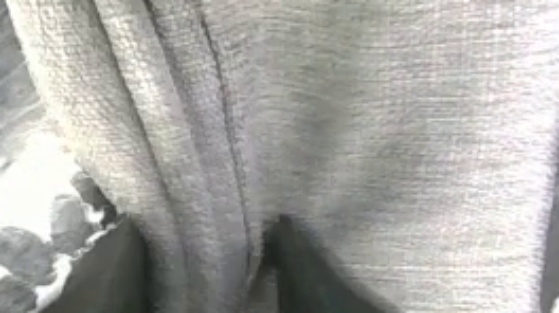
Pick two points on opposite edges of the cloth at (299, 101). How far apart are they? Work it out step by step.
Real span ≈ 9.3 cm
Edges: (28, 53), (555, 148)
Apparent span = √((555 - 28)² + (148 - 53)²) = 535 px
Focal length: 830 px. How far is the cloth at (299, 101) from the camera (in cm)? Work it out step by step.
Depth = focal length · real span / apparent span = 830 · 9.3 / 535 = 14.4 cm
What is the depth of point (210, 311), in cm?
15.1
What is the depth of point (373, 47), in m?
0.14
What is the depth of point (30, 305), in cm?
16.1
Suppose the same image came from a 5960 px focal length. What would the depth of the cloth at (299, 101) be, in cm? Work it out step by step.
Depth = focal length · real span / apparent span = 5960 · 9.3 / 535 = 103.6 cm
